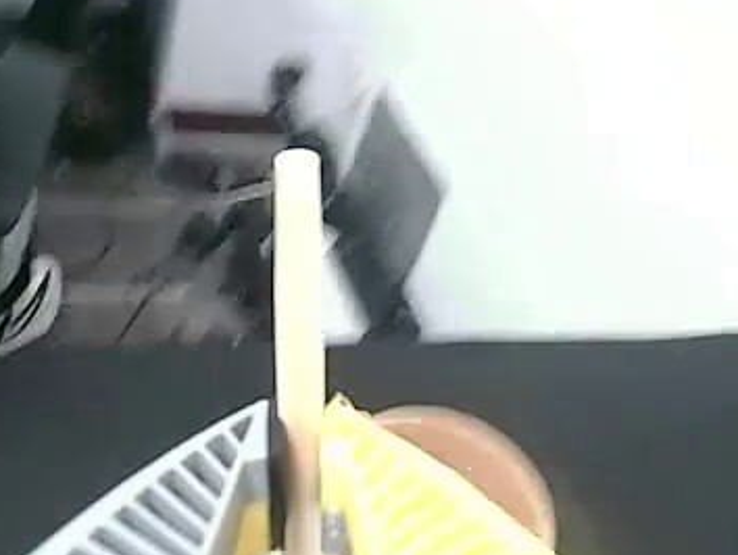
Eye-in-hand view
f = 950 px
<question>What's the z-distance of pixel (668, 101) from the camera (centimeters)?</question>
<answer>roughly 90.8 centimeters</answer>
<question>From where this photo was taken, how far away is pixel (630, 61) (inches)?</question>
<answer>roughly 37.0 inches</answer>
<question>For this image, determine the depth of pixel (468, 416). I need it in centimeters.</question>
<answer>roughly 60.7 centimeters</answer>
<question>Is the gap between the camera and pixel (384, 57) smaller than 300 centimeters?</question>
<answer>yes</answer>
